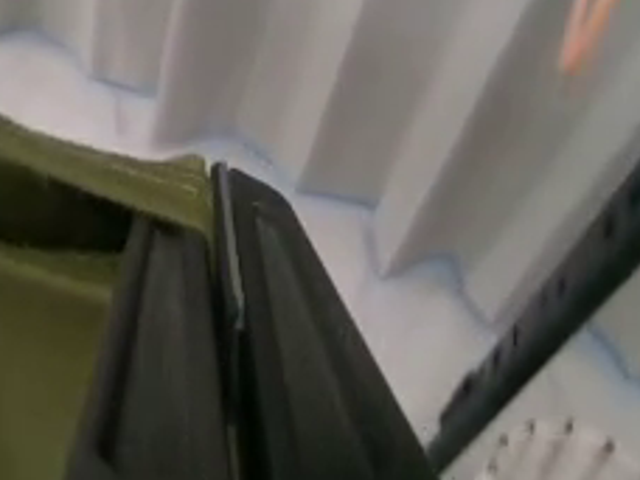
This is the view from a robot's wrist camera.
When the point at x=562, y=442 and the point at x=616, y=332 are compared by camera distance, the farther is the point at x=616, y=332.
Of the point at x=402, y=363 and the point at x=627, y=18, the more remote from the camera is the point at x=402, y=363.
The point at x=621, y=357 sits 1.5 m from the camera.
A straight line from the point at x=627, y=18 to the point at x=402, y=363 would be 0.6 m long.
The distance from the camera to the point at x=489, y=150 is 1.3 m.
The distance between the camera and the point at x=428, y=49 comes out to 1.3 m.
